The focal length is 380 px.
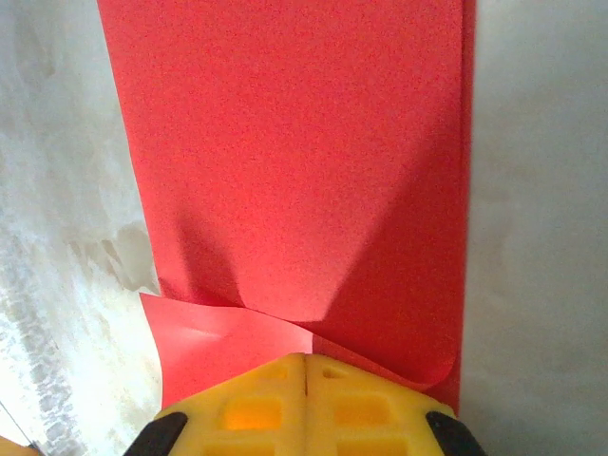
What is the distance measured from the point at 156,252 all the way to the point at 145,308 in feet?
0.069

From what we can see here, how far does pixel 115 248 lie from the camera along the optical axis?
14.5 centimetres

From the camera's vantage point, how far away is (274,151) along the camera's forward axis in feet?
0.266

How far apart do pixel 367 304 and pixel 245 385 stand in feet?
0.095

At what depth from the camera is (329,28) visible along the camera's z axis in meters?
0.065

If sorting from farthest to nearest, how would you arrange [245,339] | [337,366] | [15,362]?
[15,362] → [245,339] → [337,366]

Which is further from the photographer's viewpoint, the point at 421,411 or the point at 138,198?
the point at 138,198

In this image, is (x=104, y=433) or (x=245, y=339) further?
(x=104, y=433)

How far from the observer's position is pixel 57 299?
0.697 ft

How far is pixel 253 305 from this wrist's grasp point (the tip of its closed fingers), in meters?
0.022

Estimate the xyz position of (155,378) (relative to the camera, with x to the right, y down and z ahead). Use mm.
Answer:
(-62, 61, 156)

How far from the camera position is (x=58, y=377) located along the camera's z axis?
10.38 inches

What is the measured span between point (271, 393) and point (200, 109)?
67 mm

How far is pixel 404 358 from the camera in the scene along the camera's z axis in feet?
0.245

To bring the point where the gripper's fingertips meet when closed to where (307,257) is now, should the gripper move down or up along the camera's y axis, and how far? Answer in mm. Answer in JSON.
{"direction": "up", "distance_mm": 30}

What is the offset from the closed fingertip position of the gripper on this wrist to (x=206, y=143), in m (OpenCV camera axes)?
(-0.025, -0.058, 0.001)

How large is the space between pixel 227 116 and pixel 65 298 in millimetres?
175

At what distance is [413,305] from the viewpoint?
70 millimetres

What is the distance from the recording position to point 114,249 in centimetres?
14.5

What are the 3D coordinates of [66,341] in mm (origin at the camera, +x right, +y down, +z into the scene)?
(-143, 66, 224)

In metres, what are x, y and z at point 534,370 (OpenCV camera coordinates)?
(0.037, 0.022, 0.060)

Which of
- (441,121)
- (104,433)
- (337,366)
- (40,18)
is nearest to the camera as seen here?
(441,121)

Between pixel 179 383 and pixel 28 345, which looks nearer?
pixel 179 383

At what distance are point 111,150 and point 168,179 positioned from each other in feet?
0.107

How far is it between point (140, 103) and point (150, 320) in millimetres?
72

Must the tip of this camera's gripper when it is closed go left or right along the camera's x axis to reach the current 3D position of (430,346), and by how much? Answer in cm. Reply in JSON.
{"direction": "right", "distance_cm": 2.3}

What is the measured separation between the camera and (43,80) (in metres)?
0.143
